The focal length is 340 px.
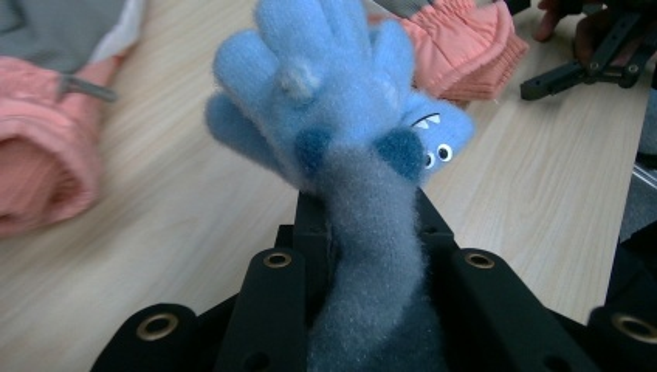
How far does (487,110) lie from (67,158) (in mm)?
275

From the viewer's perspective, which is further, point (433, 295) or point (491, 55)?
point (491, 55)

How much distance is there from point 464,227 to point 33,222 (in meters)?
0.23

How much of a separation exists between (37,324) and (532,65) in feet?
1.29

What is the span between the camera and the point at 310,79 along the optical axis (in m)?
0.09

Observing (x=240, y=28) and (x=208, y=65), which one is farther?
(x=240, y=28)

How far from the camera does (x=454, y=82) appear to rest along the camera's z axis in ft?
0.74

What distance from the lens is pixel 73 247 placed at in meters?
0.17

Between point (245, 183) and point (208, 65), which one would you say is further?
point (208, 65)

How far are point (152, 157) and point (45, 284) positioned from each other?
0.08 metres

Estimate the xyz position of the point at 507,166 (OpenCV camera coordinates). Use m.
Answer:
(0.133, -0.015, 0.248)

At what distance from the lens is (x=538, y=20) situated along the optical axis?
334 millimetres

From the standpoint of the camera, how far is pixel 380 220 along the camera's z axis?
0.08 metres

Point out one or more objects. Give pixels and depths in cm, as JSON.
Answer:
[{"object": "glove", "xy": [326, 99], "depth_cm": 8.9}]

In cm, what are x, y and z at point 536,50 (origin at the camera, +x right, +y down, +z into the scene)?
(19.6, -12.8, 31.4)

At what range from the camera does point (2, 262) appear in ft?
0.53

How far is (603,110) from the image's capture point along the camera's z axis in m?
0.30

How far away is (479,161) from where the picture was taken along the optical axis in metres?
0.24
